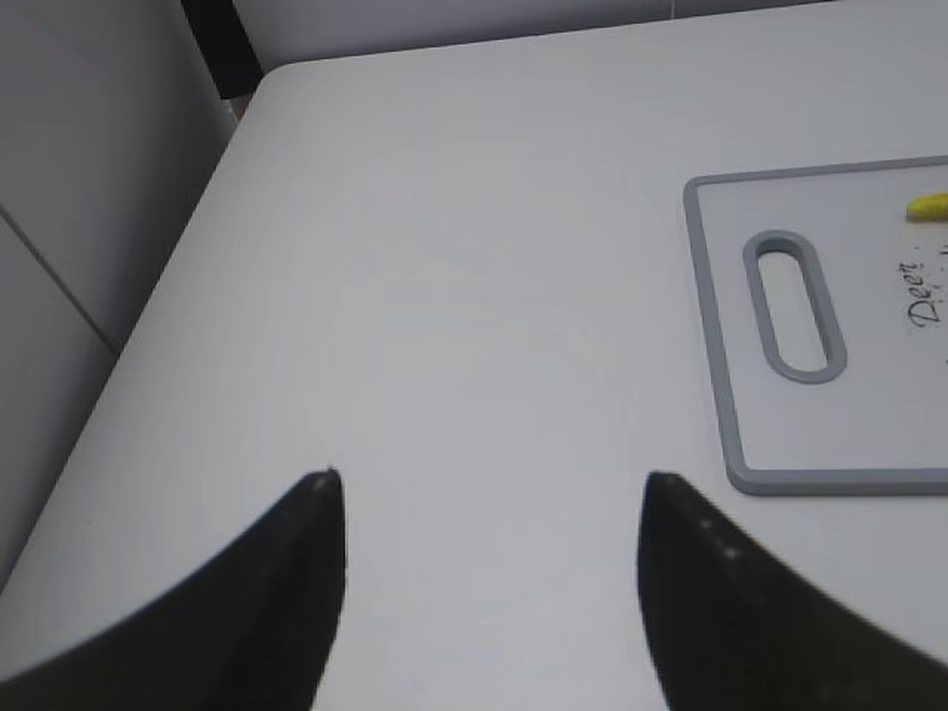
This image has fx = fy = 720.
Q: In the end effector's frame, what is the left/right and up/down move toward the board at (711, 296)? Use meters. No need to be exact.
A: Right 0.13 m and down 0.06 m.
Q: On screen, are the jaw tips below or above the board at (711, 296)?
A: Below.
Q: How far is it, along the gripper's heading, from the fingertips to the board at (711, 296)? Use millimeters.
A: 308 mm.
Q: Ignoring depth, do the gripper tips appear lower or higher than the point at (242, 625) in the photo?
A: Higher.
